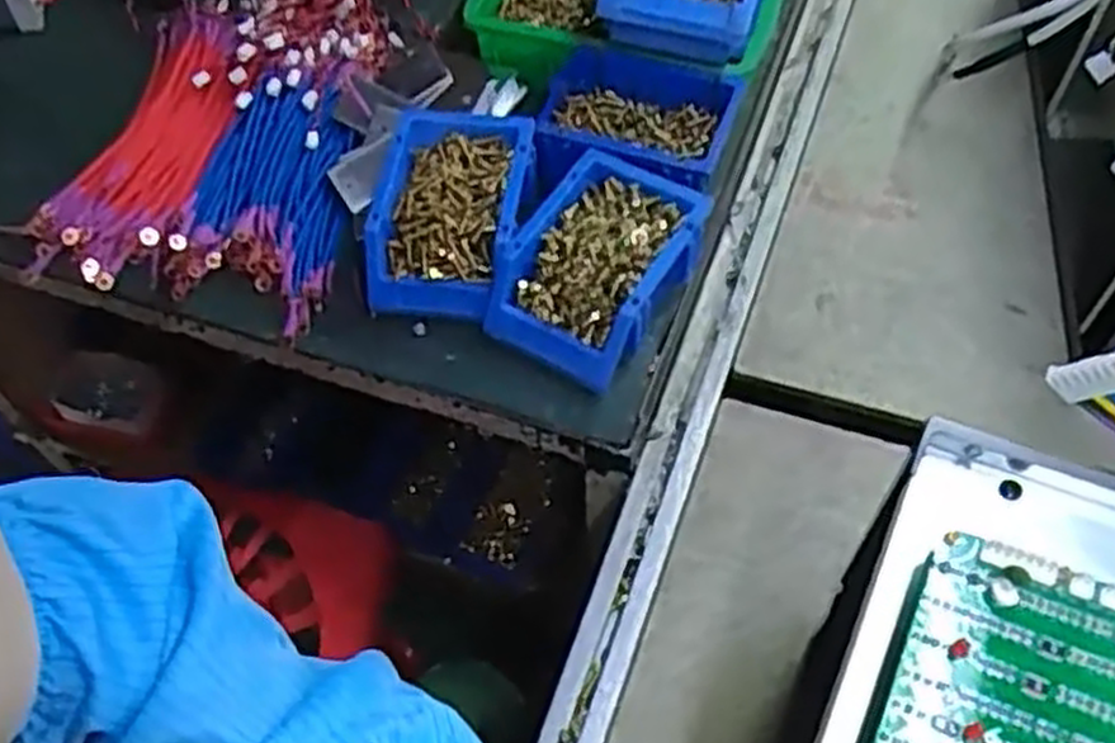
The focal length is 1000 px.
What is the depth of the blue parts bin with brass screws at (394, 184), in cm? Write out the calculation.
Endpoints: (474, 113), (409, 318)
Actual size ≈ 16.2 cm
Apparent size = √((474 − 409)² + (318 − 113)²) = 215 px
Distance from the camera = focal length × actual size ÷ apparent size = 1000 × 16.2 ÷ 215 = 75.3 cm
